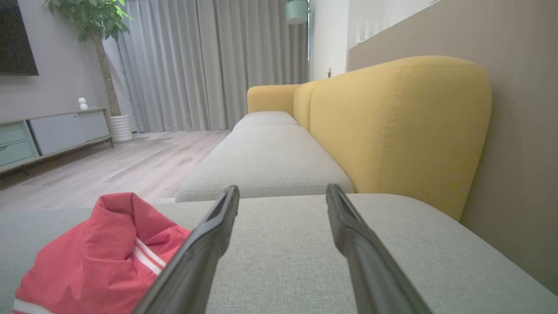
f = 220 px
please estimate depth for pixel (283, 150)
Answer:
0.88 m
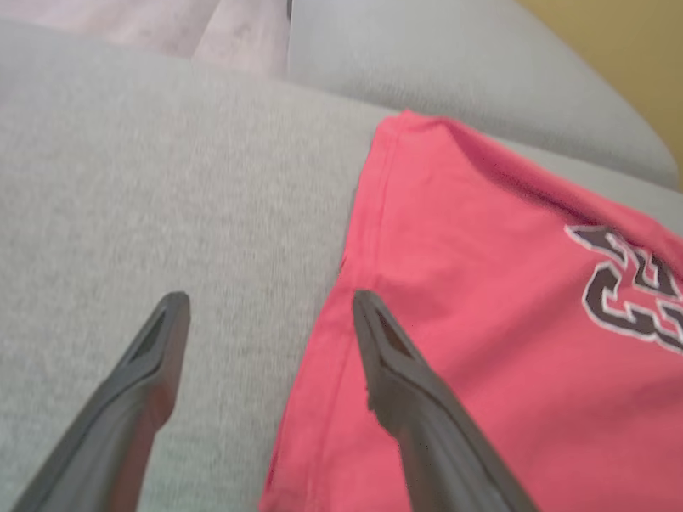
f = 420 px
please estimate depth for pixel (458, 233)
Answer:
0.25 m
